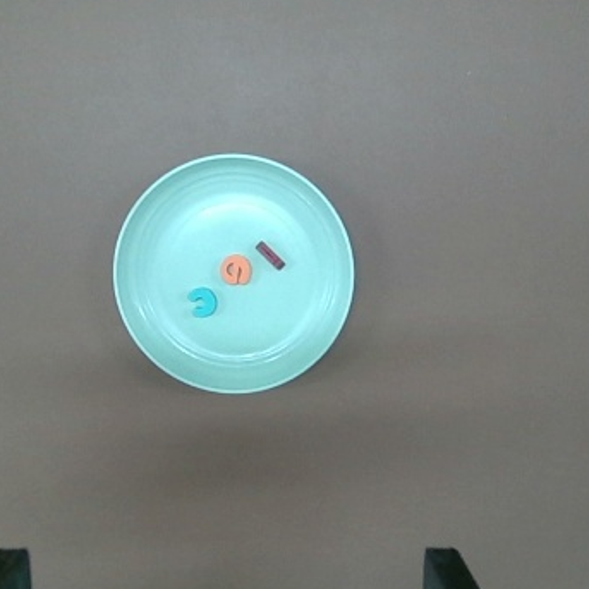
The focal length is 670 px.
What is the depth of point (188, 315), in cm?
57.1
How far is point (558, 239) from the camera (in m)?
0.570
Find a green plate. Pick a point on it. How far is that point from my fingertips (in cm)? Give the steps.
Where the fingertips would meet: at (229, 563), depth ≈ 16.4 cm
Green plate: at (215, 208), depth ≈ 55.7 cm
Forward = object depth - fingertip depth = 55.7 - 16.4 = 39.3 cm
Right of the fingertips ≈ -3.6 cm
Down from the fingertips ≈ -14.8 cm
Distance = sqrt(forward^2 + right^2 + down^2) = sqrt(39.3^2 + (-3.6)^2 + (-14.8)^2) = 42.1 cm
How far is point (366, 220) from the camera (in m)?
0.567
